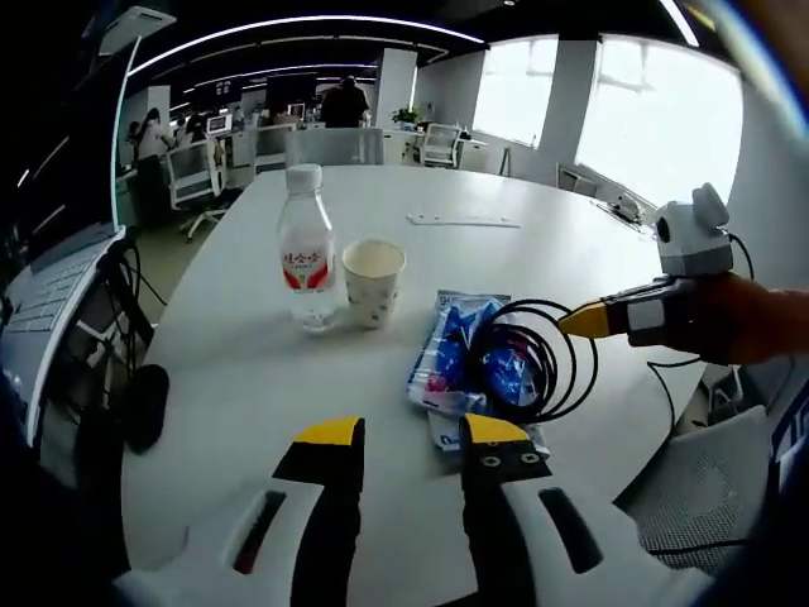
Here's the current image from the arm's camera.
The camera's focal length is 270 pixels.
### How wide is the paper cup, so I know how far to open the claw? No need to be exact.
49 millimeters.

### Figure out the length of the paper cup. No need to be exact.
100 millimeters.

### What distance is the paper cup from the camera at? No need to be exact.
304 millimeters.

